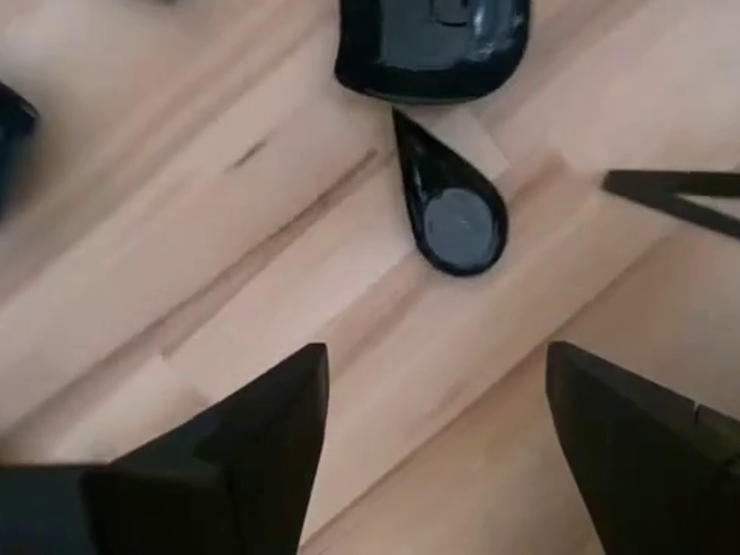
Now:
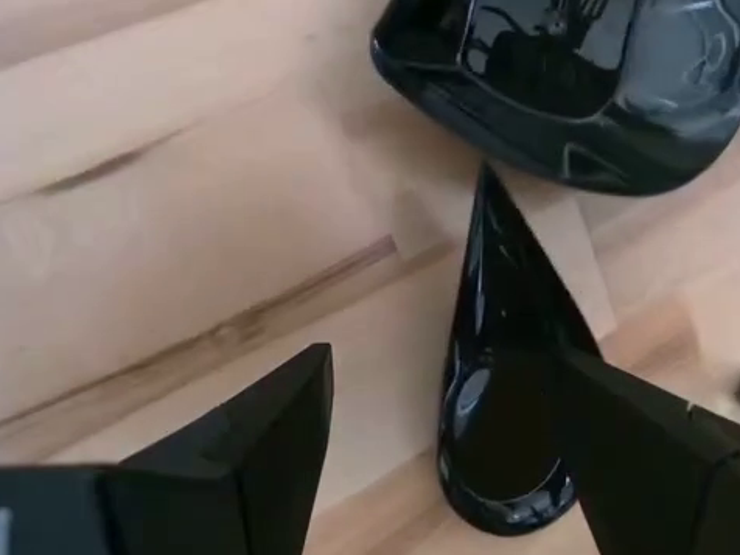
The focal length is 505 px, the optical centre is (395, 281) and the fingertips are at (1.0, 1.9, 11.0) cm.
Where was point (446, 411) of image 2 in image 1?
[416, 226]
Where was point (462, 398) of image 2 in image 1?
[426, 215]
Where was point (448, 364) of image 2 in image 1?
[408, 205]
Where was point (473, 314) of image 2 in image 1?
[414, 179]
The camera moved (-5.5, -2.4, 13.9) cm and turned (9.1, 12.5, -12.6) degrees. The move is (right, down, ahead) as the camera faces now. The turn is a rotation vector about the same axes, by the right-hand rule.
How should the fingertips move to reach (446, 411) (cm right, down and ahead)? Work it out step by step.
Same point in image 1: (416, 226)
Lens distortion: small
Without the rotation = (416, 226) rotated by (-9.1, -12.5, 12.6) degrees = (308, 300)
Parallax in x = 308 - 446 = -138 px
Pixels from centre = 308 - 395 = -87 px
Depth = (focal length * move right - pixels from centre * move ahead) / parallax = (505 * (-5.5) - (-87) * 13.9) / (-138) = (-2777.5 - (-1209.3)) / (-138) = -1568.2 / (-138) = 11.4 cm
Right of the camera = (x - centre x) * depth / focal length = (446 - 395) * 11.4 / 505 = 1.2 cm
Down from the camera = (y - centre y) * depth / focal length = (411 - 281) * 11.4 / 505 = 2.9 cm
Offset = (right, down, depth) - fingertips = (1.2, 2.9, 11.4) - (1.0, 1.9, 11.0) = (0.2, 1.0, 0.4) cm
Between the fingers? maybe
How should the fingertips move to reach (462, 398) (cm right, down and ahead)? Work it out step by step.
Same point in image 1: (426, 215)
Lens distortion: small
Without the rotation = (426, 215) rotated by (-9.1, -12.5, 12.6) degrees = (321, 291)
Parallax in x = 321 - 462 = -141 px
Pixels from centre = 321 - 395 = -74 px
Depth = (focal length * move right - pixels from centre * move ahead) / parallax = (505 * (-5.5) - (-74) * 13.9) / (-141) = (-2777.5 - (-1028.6)) / (-141) = -1748.9 / (-141) = 12.4 cm
Right of the camera = (x - centre x) * depth / focal length = (462 - 395) * 12.4 / 505 = 1.6 cm
Down from the camera = (y - centre y) * depth / focal length = (398 - 281) * 12.4 / 505 = 2.9 cm
Offset = (right, down, depth) - fingertips = (1.6, 2.9, 12.4) - (1.0, 1.9, 11.0) = (0.6, 1.0, 1.4) cm
Between the fingers? maybe
